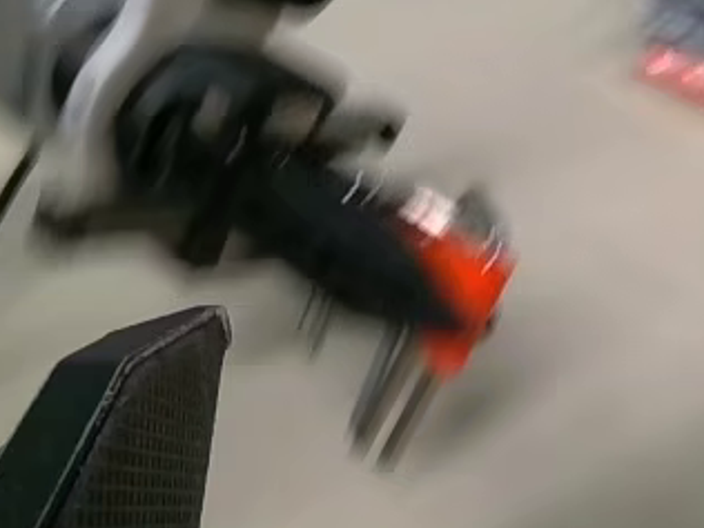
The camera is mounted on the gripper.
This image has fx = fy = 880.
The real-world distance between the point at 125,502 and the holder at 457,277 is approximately 16.5 cm.
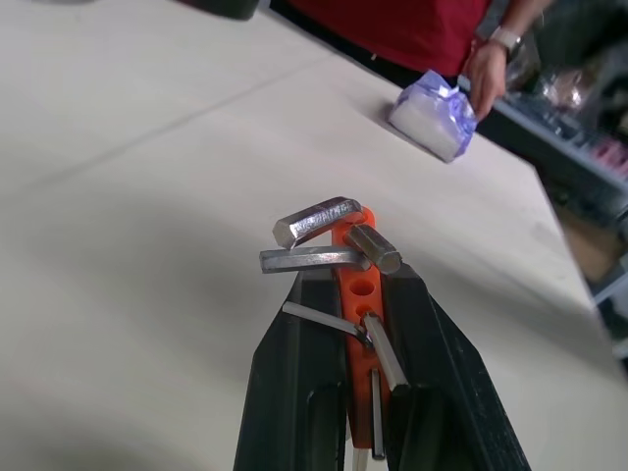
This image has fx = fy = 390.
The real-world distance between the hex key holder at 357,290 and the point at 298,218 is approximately 1.9 cm.
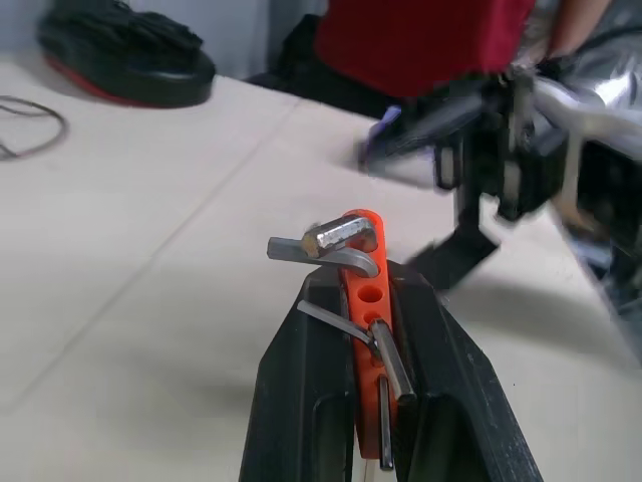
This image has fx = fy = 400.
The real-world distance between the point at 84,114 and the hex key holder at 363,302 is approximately 47.9 cm.
